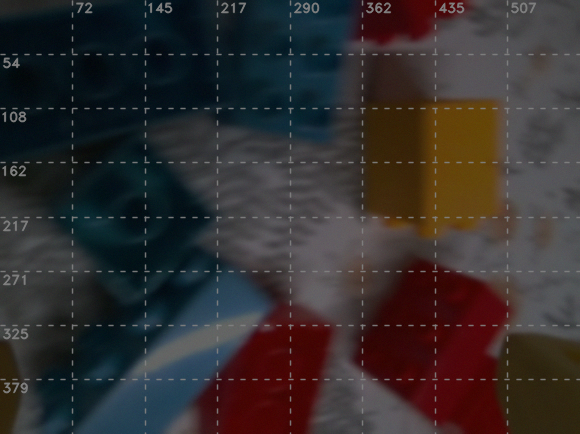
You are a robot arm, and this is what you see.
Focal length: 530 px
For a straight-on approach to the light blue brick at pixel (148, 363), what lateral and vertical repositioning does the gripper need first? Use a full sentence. The horizontal and vertical correction to target the light blue brick at pixel (148, 363) is 26 mm to the left and 27 mm down.
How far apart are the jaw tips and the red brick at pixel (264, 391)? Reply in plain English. Straight-line range from the fingertips to the red brick at pixel (264, 391): 69 mm.
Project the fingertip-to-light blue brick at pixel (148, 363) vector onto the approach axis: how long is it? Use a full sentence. Along the tool axis, the light blue brick at pixel (148, 363) sits beyond the tool tip by 25 mm.
